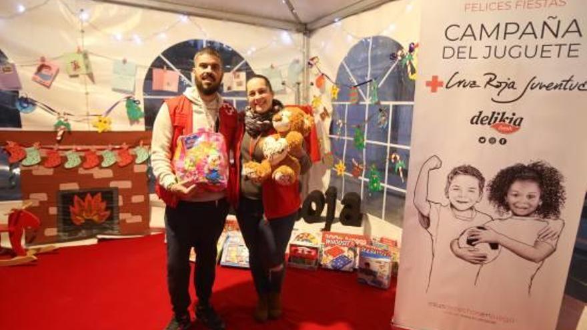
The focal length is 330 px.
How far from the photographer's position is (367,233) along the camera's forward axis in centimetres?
252

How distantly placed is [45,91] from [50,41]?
356 mm

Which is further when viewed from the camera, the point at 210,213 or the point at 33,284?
the point at 33,284

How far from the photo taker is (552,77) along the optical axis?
1238 millimetres

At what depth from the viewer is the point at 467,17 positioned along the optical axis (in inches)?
50.3

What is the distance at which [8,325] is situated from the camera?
1604mm

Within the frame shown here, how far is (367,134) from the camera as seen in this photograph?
8.35ft

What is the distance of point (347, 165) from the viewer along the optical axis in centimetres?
281

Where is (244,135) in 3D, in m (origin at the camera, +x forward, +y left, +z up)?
(1.47, 0.22, 0.13)

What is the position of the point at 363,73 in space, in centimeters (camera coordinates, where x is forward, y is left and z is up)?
(253, -53, 70)

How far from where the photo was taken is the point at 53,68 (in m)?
2.35

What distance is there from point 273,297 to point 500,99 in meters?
1.37

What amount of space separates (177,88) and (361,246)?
6.24 ft

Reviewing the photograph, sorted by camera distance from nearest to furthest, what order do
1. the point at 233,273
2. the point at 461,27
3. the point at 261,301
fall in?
the point at 461,27 < the point at 261,301 < the point at 233,273

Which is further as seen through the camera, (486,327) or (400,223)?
(400,223)

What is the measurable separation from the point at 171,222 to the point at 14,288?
4.23 feet

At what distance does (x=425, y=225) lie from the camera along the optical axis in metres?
1.50

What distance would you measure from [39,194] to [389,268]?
2.46 m

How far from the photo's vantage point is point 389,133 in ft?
7.71

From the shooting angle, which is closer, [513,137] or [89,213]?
[513,137]

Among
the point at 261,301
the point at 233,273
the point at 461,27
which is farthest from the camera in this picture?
the point at 233,273

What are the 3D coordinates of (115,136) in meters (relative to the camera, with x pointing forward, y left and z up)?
(2.54, 1.37, 0.22)

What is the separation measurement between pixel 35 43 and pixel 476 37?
2.72m
